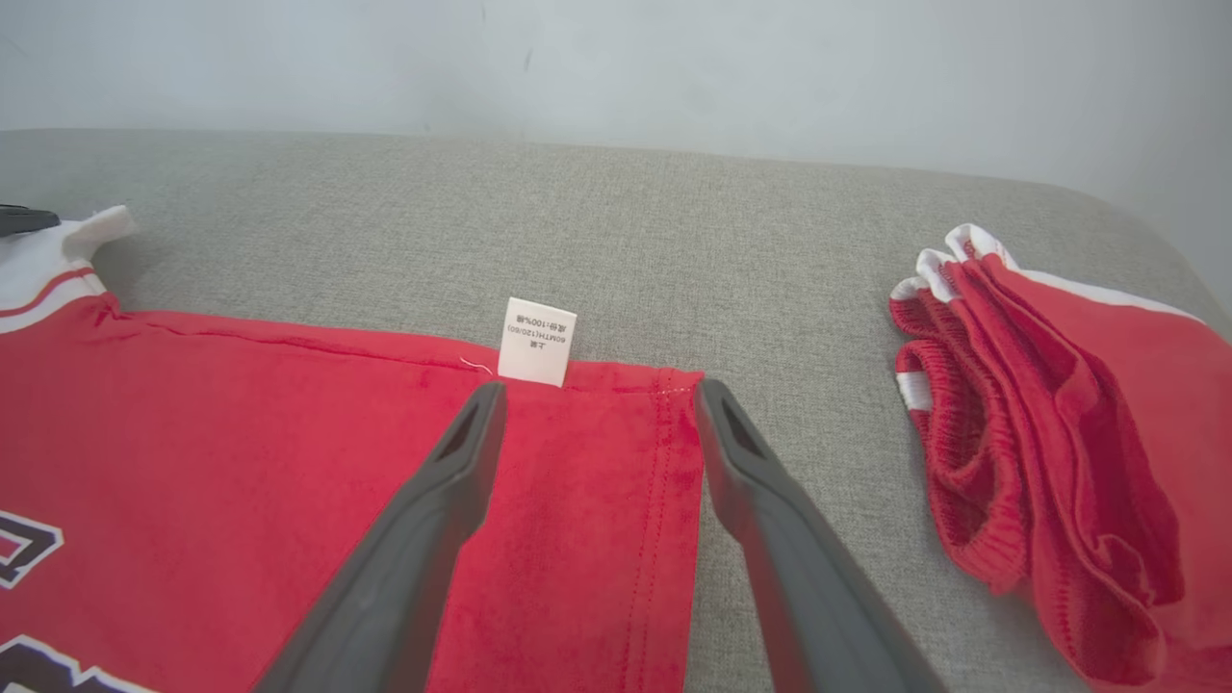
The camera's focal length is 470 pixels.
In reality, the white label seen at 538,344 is 0.026m wide.
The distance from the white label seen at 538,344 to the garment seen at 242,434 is 0.118m.
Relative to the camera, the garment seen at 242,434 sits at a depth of 0.176m.
